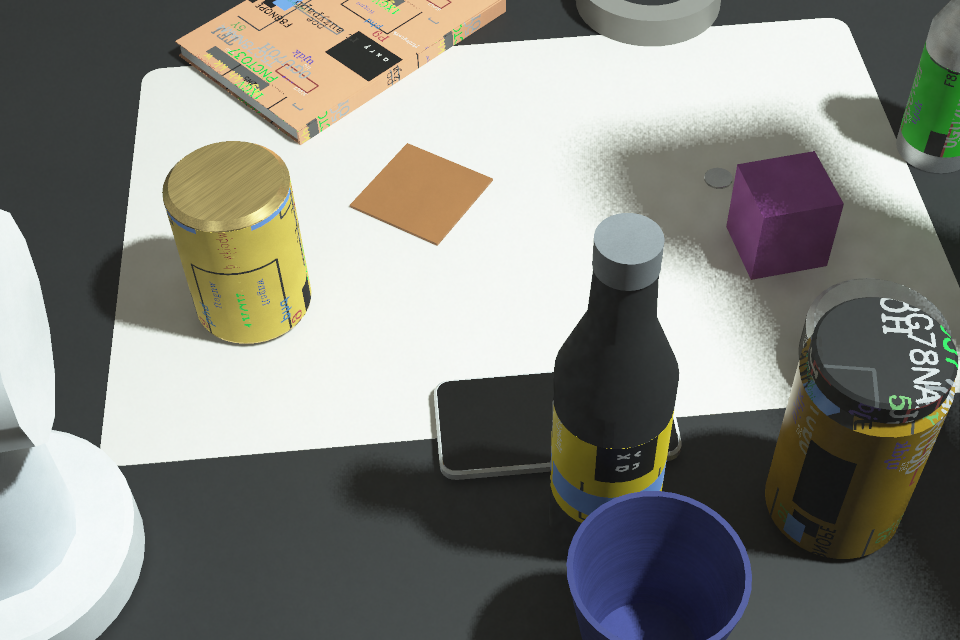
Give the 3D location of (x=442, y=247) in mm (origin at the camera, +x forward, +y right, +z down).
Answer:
(871, -25, -48)

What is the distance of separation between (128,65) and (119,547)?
444 mm

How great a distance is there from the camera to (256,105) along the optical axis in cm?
95.7

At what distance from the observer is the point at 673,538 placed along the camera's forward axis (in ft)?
2.162

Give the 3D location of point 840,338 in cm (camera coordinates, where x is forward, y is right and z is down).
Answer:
(63.4, 17.4, 0.9)

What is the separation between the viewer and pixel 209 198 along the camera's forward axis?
750 mm

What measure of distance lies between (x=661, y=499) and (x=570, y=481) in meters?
0.050

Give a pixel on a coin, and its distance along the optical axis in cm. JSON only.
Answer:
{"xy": [718, 178], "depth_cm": 90.3}

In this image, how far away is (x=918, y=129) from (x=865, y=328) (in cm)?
30.3

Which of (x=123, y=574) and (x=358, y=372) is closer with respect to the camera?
(x=123, y=574)

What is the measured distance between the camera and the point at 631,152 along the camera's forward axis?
924 mm

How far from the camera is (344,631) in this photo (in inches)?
27.45

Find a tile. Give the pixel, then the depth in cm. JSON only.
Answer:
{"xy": [421, 193], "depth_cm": 90.0}

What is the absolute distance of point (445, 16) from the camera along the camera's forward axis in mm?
1003

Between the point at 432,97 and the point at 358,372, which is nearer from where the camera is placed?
the point at 358,372

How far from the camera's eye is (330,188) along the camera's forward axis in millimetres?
908

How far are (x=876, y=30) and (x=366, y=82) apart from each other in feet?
1.287

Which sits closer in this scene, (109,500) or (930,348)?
(930,348)

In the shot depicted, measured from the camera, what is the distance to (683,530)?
0.652 metres
